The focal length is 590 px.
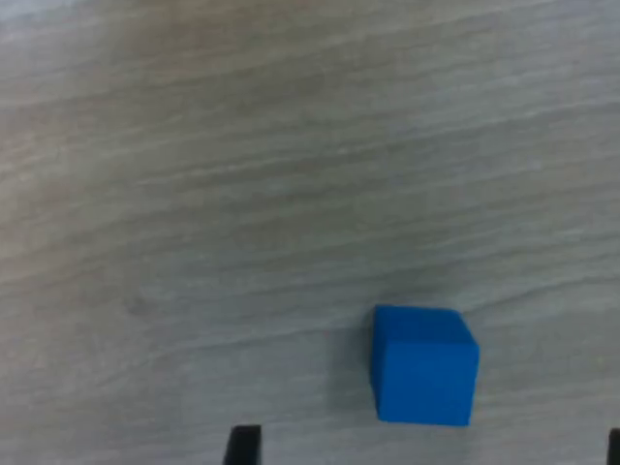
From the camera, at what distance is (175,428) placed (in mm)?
197

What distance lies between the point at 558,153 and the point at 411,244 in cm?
4.9

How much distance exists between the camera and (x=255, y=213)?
0.18 meters

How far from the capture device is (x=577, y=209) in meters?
0.18

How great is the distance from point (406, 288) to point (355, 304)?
0.02 metres

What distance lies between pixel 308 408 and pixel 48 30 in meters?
0.14

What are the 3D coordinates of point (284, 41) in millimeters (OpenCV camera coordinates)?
(-7, -53, 164)

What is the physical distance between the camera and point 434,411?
0.540ft

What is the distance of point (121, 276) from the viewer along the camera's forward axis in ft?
0.60

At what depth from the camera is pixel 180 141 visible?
0.17 m

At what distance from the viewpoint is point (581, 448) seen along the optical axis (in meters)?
0.20

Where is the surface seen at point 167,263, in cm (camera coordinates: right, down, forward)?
(-4.3, 0.9, 18.1)

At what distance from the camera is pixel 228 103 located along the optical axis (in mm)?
168

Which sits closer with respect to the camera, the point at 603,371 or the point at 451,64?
the point at 451,64

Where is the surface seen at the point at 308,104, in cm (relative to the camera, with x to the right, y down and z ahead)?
(0.0, -3.7, 16.9)

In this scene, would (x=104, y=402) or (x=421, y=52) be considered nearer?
(x=421, y=52)

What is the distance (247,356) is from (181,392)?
0.082 feet

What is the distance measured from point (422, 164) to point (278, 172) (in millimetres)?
42

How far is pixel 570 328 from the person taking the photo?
0.618ft

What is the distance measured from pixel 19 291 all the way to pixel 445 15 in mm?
149

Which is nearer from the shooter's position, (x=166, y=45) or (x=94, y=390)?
(x=166, y=45)
